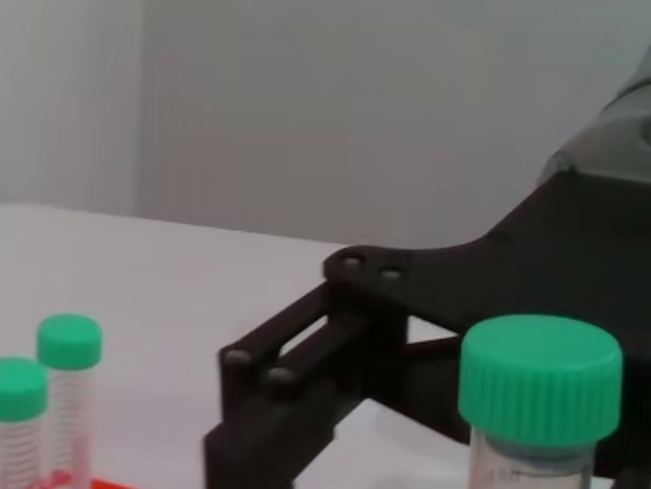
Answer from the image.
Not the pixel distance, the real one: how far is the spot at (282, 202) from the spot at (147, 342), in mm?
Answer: 605 mm
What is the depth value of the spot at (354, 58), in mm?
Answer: 1078 mm
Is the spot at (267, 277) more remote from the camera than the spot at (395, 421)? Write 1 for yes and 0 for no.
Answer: 1
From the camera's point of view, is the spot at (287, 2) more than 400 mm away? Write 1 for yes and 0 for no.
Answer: 1
